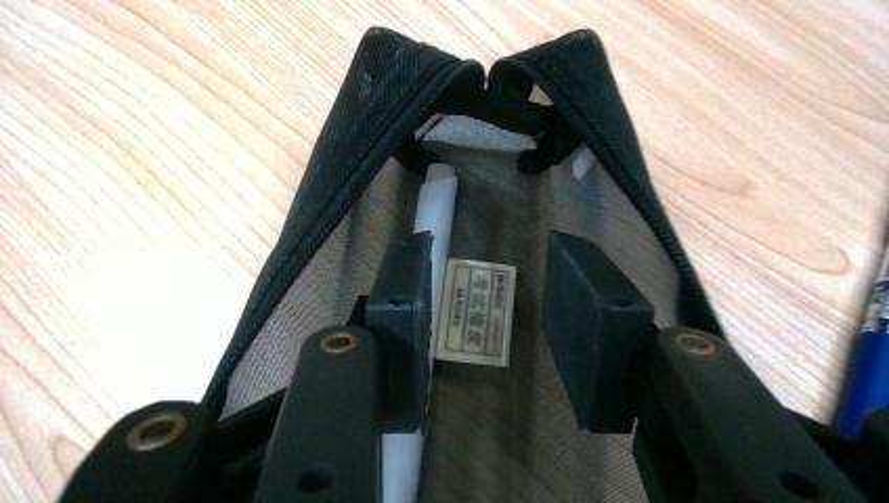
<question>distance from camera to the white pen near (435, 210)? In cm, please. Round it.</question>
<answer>Around 15 centimeters.</answer>
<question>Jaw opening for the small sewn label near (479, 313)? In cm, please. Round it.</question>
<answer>Around 2 centimeters.</answer>
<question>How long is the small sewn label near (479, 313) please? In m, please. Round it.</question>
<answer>Around 0.03 meters.</answer>
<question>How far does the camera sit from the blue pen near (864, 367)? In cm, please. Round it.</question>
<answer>Around 14 centimeters.</answer>
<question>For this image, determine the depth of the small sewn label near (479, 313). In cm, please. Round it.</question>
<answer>Around 15 centimeters.</answer>
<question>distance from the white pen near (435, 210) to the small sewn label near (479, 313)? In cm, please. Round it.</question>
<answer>Around 4 centimeters.</answer>
